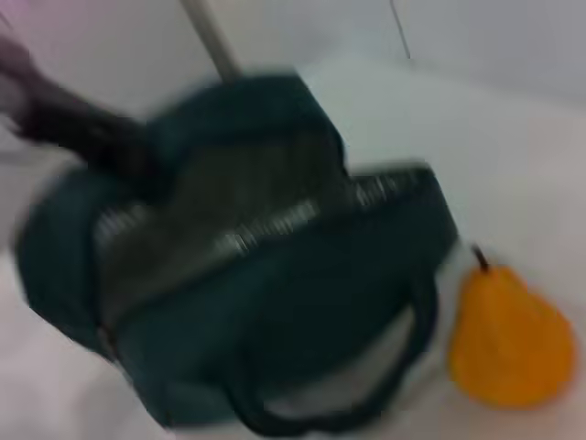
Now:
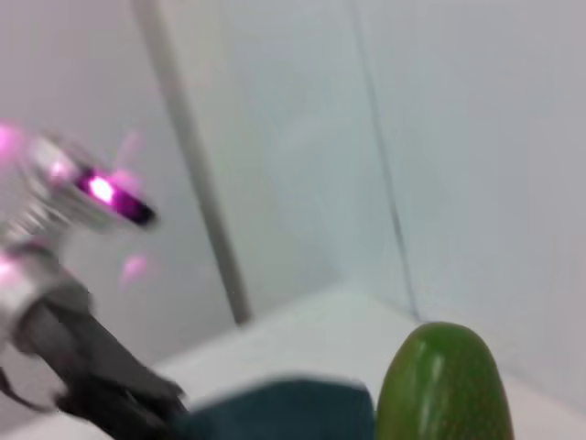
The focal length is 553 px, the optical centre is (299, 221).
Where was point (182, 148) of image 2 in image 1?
out of view
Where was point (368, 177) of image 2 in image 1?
out of view
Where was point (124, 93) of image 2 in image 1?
out of view
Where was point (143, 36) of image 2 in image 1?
out of view
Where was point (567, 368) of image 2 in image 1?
[573, 89]
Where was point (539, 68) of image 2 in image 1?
out of view
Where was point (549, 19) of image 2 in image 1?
out of view
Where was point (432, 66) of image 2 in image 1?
out of view
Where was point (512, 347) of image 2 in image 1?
[519, 87]
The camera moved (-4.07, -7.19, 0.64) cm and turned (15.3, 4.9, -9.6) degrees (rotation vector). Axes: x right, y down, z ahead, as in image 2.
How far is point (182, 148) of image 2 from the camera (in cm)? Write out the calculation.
In image 1: out of view, so can't triangulate
Estimated depth ~ 125.9 cm
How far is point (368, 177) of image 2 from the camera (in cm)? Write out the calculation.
In image 1: out of view, so can't triangulate
Estimated depth ~ 64.2 cm
